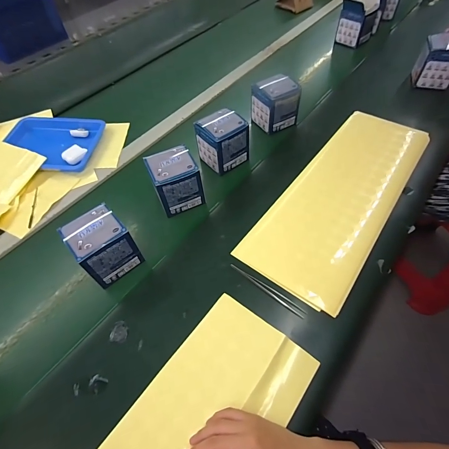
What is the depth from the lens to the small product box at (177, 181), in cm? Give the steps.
Opposite edges: (164, 150), (188, 210)
Real size parallel to the image plane: about 12.2 cm
Size in the image = sqrt((188 - 164)^2 + (210 - 150)^2) = 65 px
Focal length: about 280 px
Depth = focal length * real size / size in the image = 280 * 12.2 / 65 = 52.6 cm
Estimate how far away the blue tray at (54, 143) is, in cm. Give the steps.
Opposite edges: (3, 139), (97, 145)
Real size parallel to the image plane: about 22.6 cm
Size in the image = sqrt((97 - 3)^2 + (145 - 139)^2) = 94 px
Depth = focal length * real size / size in the image = 280 * 22.6 / 94 = 67.3 cm
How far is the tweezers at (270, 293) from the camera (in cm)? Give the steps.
Opposite edges: (231, 263), (305, 316)
Real size parallel to the image plane: about 14.3 cm
Size in the image = sqrt((305 - 231)^2 + (316 - 263)^2) = 91 px
Depth = focal length * real size / size in the image = 280 * 14.3 / 91 = 44.0 cm
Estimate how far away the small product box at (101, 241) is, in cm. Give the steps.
Opposite edges: (80, 216), (122, 276)
Real size parallel to the image plane: about 12.0 cm
Size in the image = sqrt((122 - 80)^2 + (276 - 216)^2) = 73 px
Depth = focal length * real size / size in the image = 280 * 12.0 / 73 = 46.0 cm
